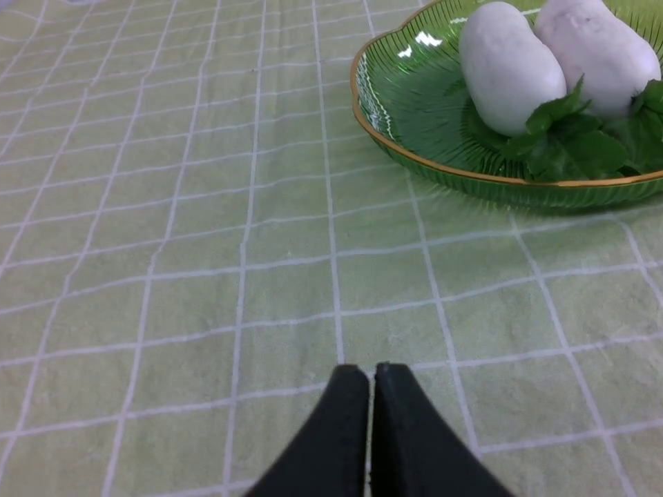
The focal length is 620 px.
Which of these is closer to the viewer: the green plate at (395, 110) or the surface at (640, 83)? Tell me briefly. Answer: I'd say the surface at (640, 83).
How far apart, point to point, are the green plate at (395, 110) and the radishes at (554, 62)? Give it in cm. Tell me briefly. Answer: ~10.2 centimetres
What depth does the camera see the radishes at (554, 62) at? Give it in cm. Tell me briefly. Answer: It's about 34.4 centimetres away.
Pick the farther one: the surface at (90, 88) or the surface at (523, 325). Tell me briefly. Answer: The surface at (90, 88) is deeper.
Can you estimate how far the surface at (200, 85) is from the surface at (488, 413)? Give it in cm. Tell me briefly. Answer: Approximately 36.8 centimetres.
